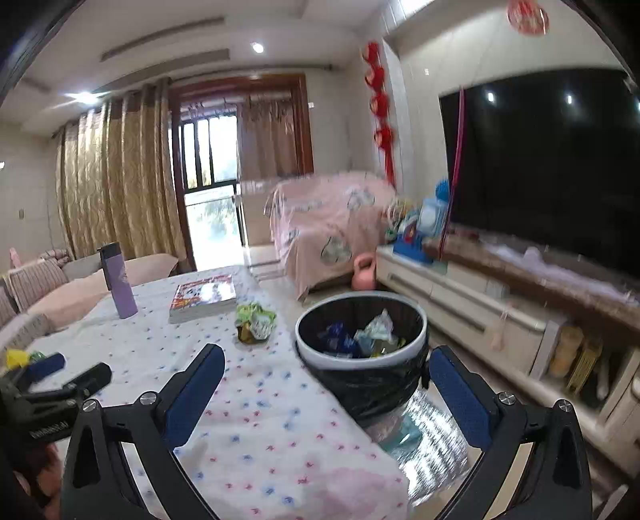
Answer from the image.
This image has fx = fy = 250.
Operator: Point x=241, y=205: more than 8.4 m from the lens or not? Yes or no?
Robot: no
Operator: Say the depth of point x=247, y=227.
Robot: 3.64 m
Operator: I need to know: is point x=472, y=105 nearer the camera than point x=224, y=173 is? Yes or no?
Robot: yes
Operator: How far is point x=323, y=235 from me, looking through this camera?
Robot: 1.59 m
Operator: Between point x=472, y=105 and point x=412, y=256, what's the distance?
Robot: 0.86 m
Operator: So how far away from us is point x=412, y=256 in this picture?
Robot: 1.26 m
